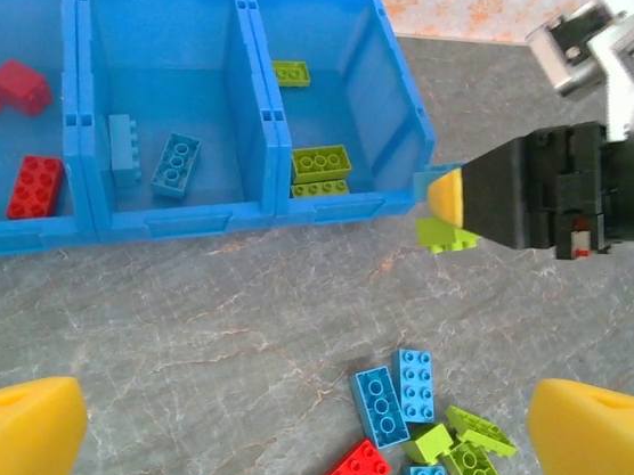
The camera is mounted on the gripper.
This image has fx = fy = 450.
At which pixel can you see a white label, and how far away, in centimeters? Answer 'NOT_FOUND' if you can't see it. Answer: NOT_FOUND
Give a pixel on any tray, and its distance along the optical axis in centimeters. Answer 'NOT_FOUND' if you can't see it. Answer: x=169, y=219, 38.0 cm
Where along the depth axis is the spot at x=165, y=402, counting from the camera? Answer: Maybe 37.1 cm.
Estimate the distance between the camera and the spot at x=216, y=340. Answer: 40.3 cm.
